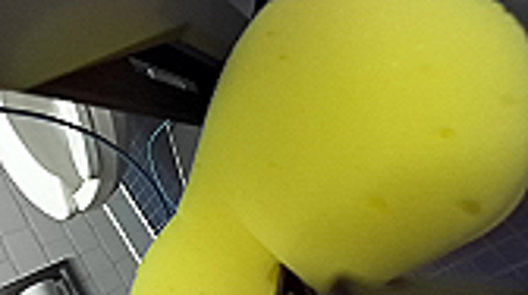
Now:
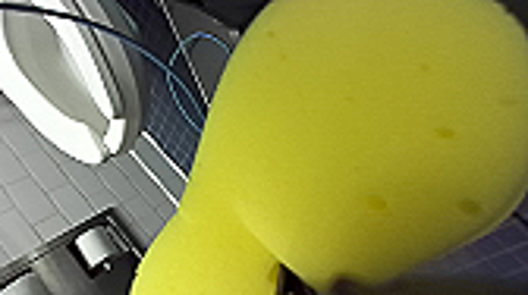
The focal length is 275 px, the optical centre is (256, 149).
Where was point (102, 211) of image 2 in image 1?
[57, 262]
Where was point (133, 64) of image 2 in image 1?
[118, 132]
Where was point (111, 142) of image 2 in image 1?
[81, 199]
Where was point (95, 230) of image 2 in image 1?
[44, 283]
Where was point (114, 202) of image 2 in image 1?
[72, 253]
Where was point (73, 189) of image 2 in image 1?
[31, 235]
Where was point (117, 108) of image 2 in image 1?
[94, 169]
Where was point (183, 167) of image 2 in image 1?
[152, 223]
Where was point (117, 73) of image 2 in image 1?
[101, 139]
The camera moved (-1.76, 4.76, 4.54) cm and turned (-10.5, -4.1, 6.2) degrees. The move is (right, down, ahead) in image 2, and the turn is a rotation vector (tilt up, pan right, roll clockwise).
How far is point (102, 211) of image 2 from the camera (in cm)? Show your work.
Match in image 1: (57, 262)
Lens distortion: small
Without the rotation = (57, 262) rotated by (10.5, 4.1, -6.2) degrees = (105, 220)
Shift in y = 220 - 211 = 9 px, too small to triangulate
Estimated depth ~ 91.5 cm
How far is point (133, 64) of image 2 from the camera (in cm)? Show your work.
Match in image 1: (118, 132)
Lens distortion: small
Without the rotation = (118, 132) rotated by (10.5, 4.1, -6.2) degrees = (135, 96)
Shift in y = 96 - 64 = 32 px
Pixels from centre = 96 - 149 = -53 px
Depth = (focal length * move down - pixels from centre * move ahead) / shift = (275 * 4.76 - (-53) * 4.54) / 32 = (1309 - (-240.62)) / 32 = 1549.62 / 32 = 48.4 cm
